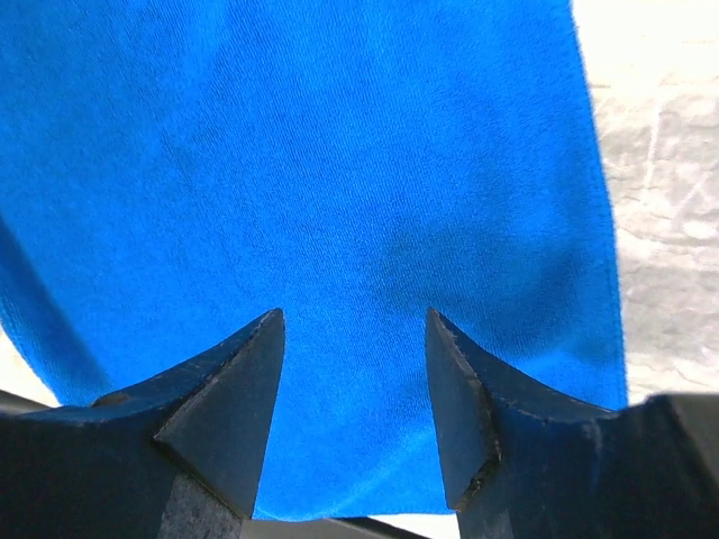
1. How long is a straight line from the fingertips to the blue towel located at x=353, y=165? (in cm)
5.9 cm
